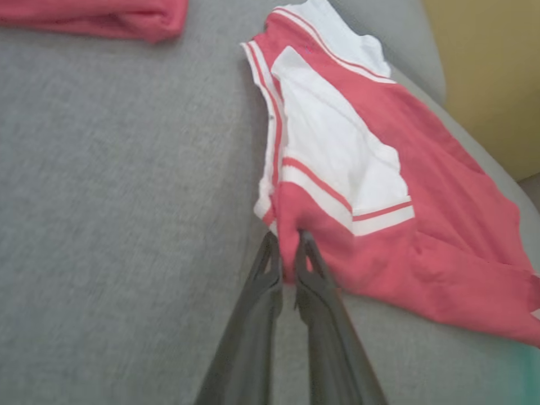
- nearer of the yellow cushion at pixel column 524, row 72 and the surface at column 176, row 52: the surface at column 176, row 52
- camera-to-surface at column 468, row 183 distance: 307 millimetres
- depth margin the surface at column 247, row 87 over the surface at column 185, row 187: 46 millimetres
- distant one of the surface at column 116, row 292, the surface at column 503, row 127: the surface at column 503, row 127
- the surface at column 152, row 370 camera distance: 118 millimetres
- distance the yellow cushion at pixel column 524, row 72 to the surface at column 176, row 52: 740 millimetres
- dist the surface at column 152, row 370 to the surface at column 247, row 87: 175 millimetres
